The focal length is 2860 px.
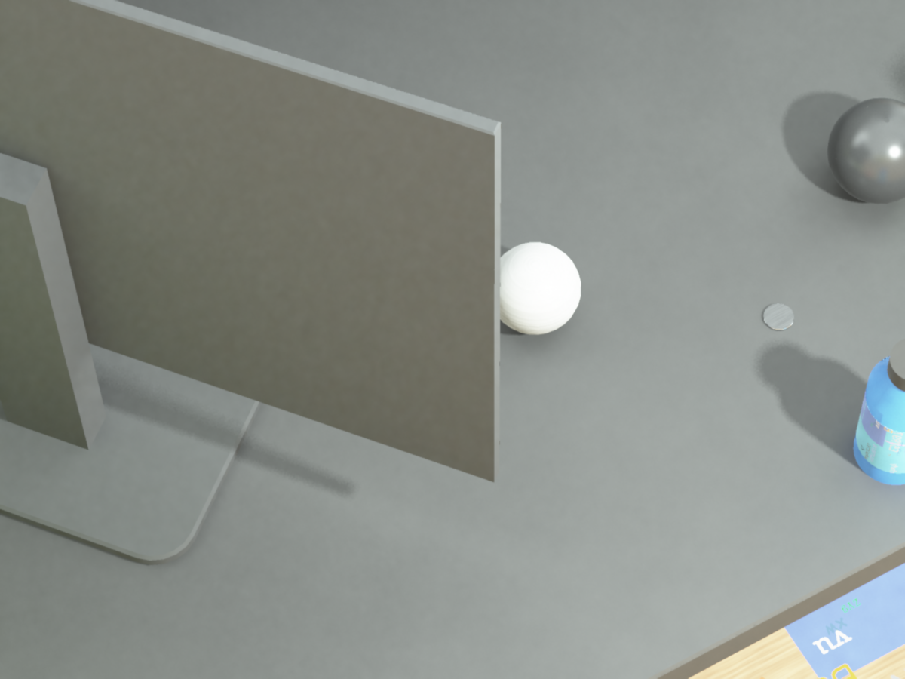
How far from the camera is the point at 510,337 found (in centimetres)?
177.5

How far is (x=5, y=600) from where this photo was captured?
168.7 centimetres

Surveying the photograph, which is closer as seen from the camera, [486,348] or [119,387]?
[486,348]

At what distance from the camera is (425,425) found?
5.215ft

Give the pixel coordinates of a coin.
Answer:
[778, 317]

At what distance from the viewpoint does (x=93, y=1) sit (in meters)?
1.360

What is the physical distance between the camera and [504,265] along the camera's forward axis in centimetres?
174.3

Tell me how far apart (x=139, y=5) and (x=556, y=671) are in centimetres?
55.4

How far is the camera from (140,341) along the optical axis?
1638 mm

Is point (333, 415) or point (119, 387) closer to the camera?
point (333, 415)

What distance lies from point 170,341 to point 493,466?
19.7cm

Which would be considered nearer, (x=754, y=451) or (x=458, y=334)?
(x=458, y=334)

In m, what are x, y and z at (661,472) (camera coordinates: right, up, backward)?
(0.126, -0.080, -1.726)

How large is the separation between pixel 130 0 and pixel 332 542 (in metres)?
0.430

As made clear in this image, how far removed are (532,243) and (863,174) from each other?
212mm

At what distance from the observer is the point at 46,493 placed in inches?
67.41

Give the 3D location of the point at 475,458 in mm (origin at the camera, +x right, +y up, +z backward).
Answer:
(13, -67, -1600)

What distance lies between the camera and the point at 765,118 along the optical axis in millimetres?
1856
